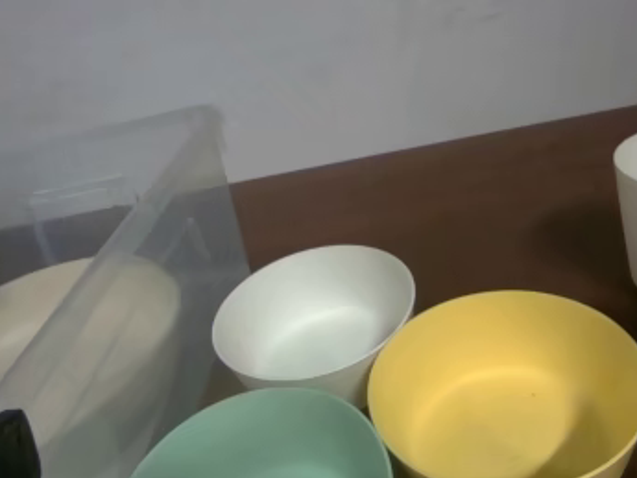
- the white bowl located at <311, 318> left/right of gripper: Left.
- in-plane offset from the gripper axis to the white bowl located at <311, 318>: Left: 1.0cm, down: 15.4cm.
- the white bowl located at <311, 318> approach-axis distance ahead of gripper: 26.8cm.
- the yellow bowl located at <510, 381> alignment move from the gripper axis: Right: 9.8cm, down: 13.6cm.
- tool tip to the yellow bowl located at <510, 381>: 24.8cm.
